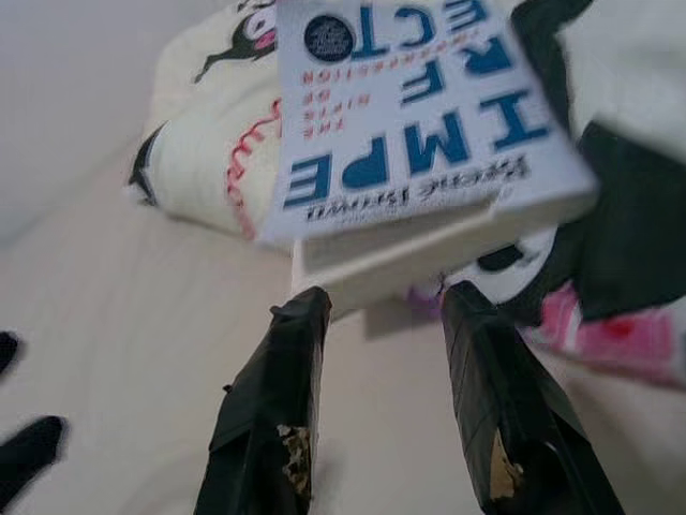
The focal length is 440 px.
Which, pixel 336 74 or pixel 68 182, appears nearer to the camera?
pixel 336 74

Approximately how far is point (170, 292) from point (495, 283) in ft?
1.036

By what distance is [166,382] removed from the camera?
1.051 ft

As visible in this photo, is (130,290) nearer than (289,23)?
No

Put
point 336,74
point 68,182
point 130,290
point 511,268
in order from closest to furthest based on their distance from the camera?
point 511,268 → point 336,74 → point 130,290 → point 68,182

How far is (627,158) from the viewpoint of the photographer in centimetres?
13.3

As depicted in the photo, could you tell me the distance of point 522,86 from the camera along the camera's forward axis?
0.186m

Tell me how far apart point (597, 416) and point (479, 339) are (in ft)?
0.431

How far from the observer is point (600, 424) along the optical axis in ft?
0.559

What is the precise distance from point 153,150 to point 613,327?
14.96 inches

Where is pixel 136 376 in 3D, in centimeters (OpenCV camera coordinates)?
(-16.8, 10.0, 34.7)

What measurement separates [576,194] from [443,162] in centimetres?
5.3

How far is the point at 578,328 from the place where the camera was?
0.530 ft

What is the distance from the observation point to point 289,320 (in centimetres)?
8.5

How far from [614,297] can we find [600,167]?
44 millimetres

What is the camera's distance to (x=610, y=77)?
0.437 feet

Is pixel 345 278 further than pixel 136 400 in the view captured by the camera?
No

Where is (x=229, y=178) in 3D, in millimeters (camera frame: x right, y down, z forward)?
(-86, -54, 322)

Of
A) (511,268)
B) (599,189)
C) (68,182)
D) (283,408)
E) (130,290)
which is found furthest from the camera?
(68,182)

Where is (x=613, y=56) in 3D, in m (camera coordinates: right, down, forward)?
(0.082, -0.060, 0.132)

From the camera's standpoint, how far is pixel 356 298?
0.730 feet

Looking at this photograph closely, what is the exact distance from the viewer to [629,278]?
5.47 inches

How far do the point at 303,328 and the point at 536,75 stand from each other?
0.158 metres
